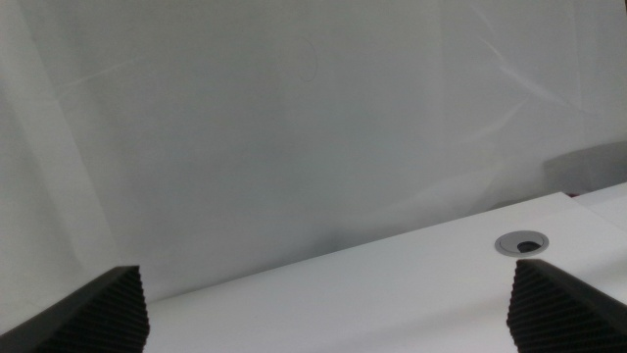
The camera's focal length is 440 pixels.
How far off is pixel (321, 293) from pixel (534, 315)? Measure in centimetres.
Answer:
About 44.0 cm
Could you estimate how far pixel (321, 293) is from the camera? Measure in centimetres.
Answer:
About 53.3 cm
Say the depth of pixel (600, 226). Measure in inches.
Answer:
About 20.7 in
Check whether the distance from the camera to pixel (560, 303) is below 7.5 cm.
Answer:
No
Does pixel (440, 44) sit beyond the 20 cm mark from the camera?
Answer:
Yes
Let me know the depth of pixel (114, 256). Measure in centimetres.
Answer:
About 61.0 cm
